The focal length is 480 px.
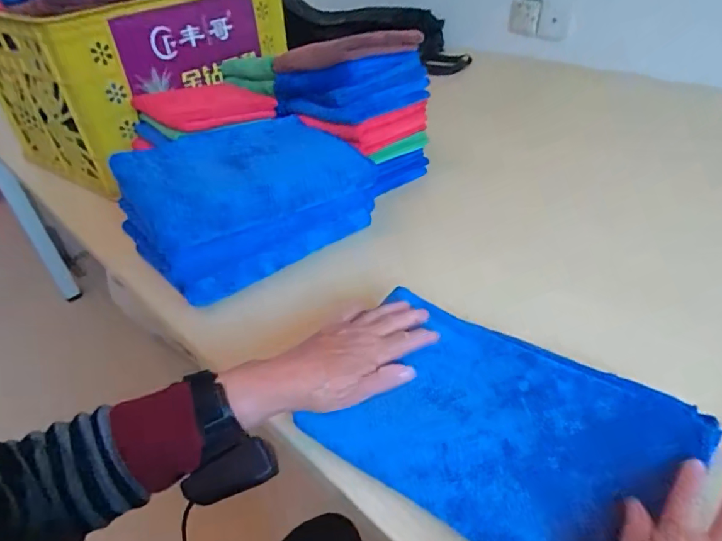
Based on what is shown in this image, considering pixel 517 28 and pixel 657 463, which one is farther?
pixel 517 28

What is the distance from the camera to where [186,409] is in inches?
14.84

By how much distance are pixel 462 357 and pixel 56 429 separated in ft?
1.106

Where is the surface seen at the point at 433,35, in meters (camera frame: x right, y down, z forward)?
(0.223, -0.726, 1.483)

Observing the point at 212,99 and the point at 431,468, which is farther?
the point at 212,99

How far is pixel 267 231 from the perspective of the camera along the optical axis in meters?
0.607

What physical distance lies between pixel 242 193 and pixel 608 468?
489mm

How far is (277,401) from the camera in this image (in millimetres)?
386

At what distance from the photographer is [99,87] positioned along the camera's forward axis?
2.539ft

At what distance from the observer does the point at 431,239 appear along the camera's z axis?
2.843ft

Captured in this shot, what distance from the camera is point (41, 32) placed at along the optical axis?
2.305ft

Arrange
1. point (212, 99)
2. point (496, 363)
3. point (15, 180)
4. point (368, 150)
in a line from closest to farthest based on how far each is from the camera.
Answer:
point (496, 363) → point (368, 150) → point (212, 99) → point (15, 180)

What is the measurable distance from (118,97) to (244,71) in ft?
0.702

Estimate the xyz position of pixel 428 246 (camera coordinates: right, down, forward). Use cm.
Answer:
(12.3, -4.3, 87.7)

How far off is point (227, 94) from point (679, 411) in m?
0.781

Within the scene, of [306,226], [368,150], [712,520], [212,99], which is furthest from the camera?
[212,99]

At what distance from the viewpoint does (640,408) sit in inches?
15.22

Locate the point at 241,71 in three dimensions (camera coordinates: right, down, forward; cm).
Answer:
(-21.1, -35.1, 84.6)

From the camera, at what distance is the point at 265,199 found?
0.610 m

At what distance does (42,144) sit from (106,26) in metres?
0.375

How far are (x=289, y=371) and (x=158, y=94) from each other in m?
0.622

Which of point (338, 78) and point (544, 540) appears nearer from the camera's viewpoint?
point (544, 540)

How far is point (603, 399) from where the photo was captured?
397mm
